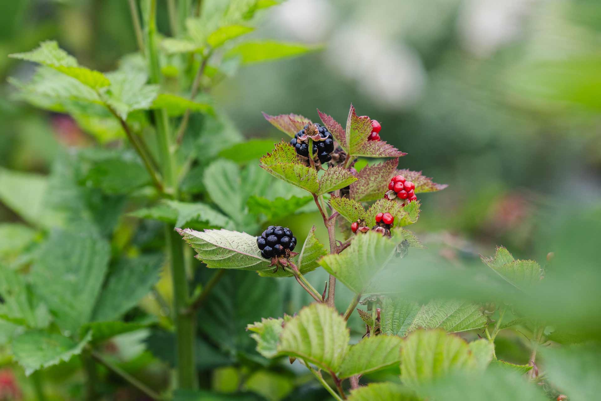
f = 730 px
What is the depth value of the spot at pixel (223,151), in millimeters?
Close to 481 millimeters.
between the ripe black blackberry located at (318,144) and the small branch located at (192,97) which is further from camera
The small branch.
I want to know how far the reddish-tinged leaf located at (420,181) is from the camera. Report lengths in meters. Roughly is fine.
The reddish-tinged leaf located at (420,181) sits about 0.33 meters away.
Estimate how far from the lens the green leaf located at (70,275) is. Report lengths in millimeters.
Roughly 479 millimeters from the viewpoint.
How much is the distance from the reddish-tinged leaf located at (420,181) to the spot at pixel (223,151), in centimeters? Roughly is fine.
Roughly 18 centimeters.
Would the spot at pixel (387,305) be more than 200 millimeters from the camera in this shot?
yep
